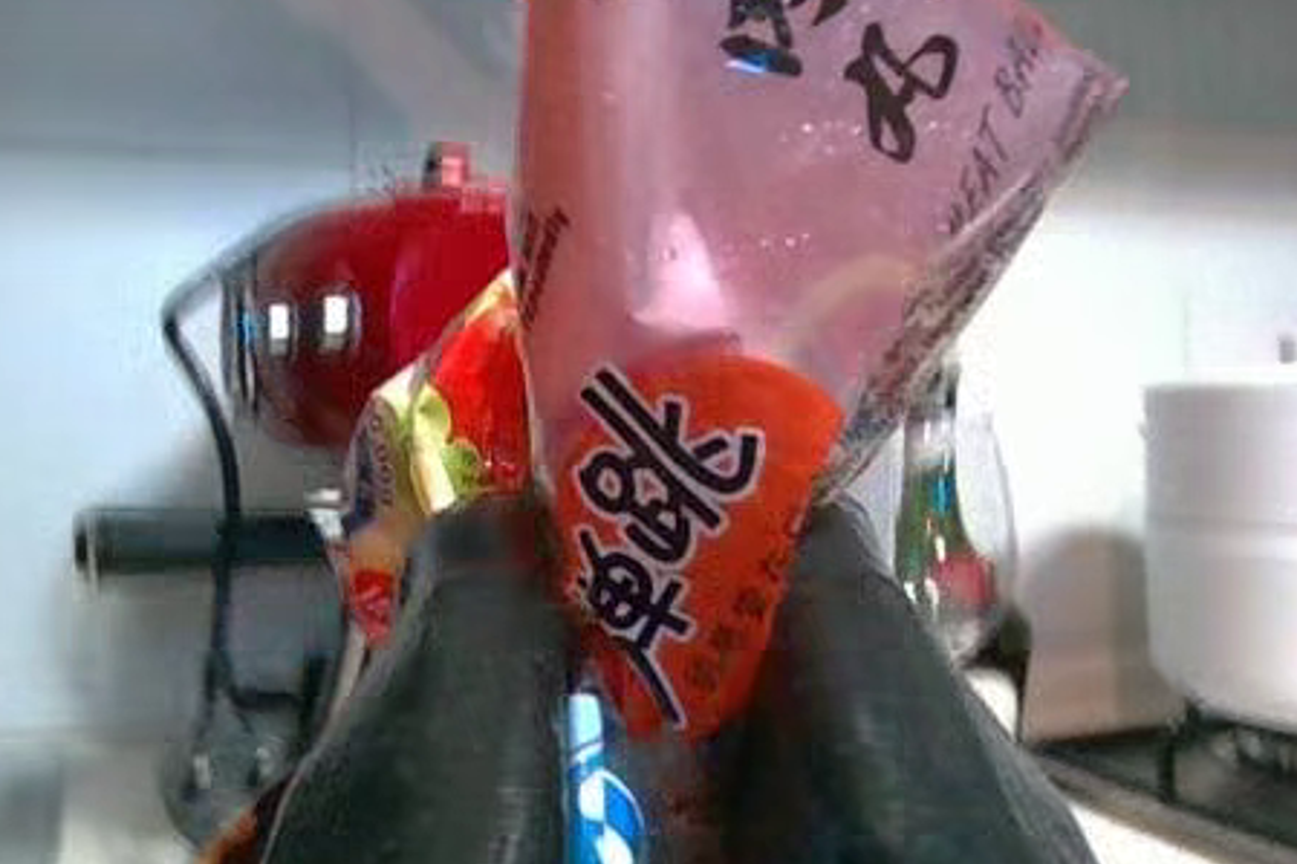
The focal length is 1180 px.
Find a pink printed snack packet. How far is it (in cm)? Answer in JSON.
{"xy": [801, 122], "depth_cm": 6.3}
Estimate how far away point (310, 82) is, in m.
0.574
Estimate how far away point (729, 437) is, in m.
0.064
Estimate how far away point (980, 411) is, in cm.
71.9
